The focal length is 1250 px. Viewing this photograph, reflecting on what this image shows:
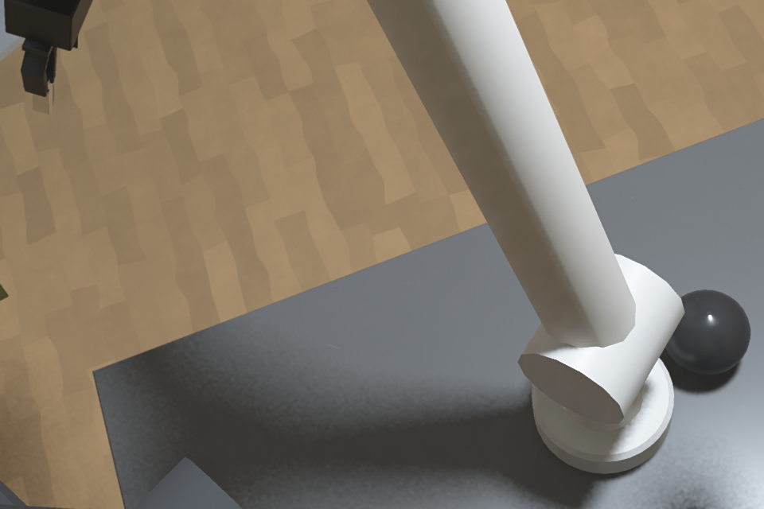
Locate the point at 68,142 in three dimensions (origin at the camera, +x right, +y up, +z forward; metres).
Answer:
(-0.588, 0.210, 2.345)

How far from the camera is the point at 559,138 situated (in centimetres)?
70.5

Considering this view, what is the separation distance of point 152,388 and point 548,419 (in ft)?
1.119

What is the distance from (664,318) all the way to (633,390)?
54 millimetres

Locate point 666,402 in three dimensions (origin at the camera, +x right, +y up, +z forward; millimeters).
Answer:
(217, -112, 950)

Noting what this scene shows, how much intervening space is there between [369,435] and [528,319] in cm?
16.3

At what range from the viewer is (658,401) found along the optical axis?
951mm

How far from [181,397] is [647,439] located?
0.388m

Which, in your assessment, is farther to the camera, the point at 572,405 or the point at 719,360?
the point at 719,360

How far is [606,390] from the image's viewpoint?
32.36 inches

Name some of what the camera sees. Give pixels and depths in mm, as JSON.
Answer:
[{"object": "ball", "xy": [710, 333], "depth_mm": 941}]

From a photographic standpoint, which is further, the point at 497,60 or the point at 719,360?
the point at 719,360

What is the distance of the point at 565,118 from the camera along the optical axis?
2.194 meters

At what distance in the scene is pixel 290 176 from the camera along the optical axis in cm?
222.8

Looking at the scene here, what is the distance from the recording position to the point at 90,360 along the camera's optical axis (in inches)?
83.17

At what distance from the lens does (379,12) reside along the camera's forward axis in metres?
0.617

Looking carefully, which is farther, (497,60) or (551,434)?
(551,434)

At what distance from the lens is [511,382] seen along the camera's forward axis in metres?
1.016
